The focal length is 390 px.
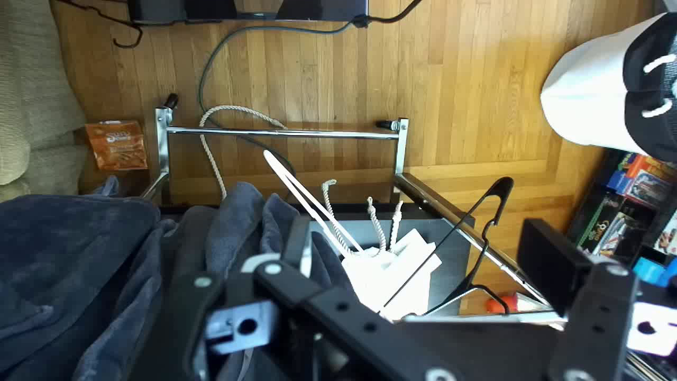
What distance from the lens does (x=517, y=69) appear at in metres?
1.332

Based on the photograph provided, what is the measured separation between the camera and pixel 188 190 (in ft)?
4.011

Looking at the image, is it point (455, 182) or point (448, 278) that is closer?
point (448, 278)

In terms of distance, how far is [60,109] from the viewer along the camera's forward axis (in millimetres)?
1017

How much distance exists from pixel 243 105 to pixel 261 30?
0.725 feet

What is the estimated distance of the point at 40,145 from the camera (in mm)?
992

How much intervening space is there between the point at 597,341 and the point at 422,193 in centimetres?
99.7

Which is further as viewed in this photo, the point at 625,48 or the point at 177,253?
the point at 625,48

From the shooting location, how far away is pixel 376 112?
4.180ft

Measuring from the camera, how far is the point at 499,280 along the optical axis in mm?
1594

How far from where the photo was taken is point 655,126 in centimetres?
101.3

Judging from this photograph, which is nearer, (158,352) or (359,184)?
(158,352)

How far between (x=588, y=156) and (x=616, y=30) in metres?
0.448

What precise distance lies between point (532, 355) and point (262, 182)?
122.0cm

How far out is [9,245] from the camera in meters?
0.504

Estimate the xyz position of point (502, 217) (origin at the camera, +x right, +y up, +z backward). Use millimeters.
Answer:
(611, -96, -1477)

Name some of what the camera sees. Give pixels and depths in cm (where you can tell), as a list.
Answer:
- wooden floor (476, 79): 131.2 cm
- thin black hanger (459, 291)

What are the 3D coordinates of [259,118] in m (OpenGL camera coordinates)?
(-0.254, 0.228, -1.201)
